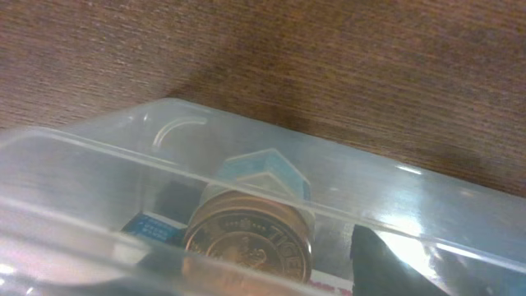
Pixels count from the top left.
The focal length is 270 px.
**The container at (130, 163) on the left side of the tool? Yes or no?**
Yes.

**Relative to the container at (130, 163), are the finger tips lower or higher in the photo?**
Lower.

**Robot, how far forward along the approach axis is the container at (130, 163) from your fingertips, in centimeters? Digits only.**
5.0

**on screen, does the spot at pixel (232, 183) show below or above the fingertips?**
Above.

